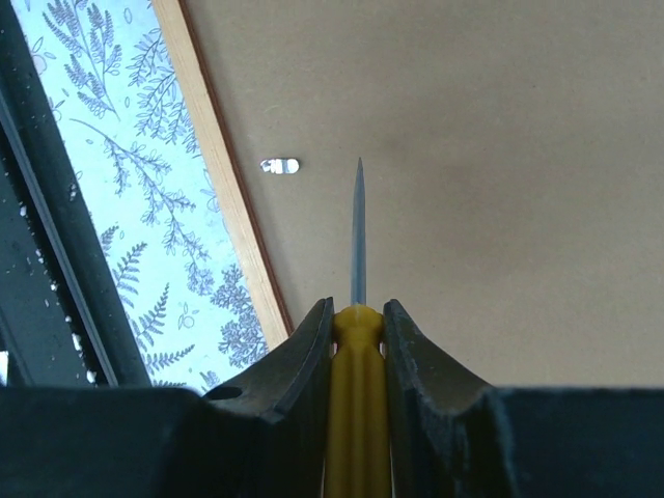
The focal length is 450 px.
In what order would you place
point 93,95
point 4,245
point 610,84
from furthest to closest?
point 4,245 > point 93,95 > point 610,84

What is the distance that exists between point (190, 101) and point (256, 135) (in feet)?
0.133

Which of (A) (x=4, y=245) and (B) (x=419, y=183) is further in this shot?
(A) (x=4, y=245)

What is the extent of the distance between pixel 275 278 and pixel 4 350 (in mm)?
188

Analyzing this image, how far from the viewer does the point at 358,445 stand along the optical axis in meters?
0.092

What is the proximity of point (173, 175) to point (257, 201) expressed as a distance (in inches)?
2.16

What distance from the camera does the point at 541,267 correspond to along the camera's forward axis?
263mm

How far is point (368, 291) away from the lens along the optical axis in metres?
0.272

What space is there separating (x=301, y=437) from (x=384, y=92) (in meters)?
0.223

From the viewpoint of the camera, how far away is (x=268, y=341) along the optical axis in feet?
0.911

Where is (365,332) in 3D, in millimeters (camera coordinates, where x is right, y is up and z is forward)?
(9, -22, 116)

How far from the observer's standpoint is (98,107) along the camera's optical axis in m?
0.272

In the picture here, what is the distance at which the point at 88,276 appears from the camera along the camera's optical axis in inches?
11.59

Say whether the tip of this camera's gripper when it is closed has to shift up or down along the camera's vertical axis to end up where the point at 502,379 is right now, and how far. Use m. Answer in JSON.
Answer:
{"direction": "down", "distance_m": 0.063}

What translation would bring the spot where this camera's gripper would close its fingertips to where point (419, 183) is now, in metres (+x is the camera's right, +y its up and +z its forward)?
(0.042, 0.058, 0.109)

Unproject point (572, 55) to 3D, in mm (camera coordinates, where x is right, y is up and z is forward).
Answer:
(133, 107, 239)

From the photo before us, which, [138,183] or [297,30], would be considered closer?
[297,30]

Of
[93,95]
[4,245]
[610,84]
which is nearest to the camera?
[610,84]

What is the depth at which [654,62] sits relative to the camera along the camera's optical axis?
0.237 m

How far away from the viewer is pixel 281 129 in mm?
259

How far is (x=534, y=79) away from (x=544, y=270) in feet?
0.362

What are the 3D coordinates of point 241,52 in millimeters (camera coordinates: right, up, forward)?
(-50, 109, 253)

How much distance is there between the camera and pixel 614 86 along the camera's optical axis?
0.790ft

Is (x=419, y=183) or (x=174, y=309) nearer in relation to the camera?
(x=419, y=183)

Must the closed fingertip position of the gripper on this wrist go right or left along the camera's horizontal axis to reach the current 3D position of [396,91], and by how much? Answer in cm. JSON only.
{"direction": "right", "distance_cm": 2.8}

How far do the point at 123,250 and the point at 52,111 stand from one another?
90 mm

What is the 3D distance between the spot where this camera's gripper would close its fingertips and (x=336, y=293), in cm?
12.6
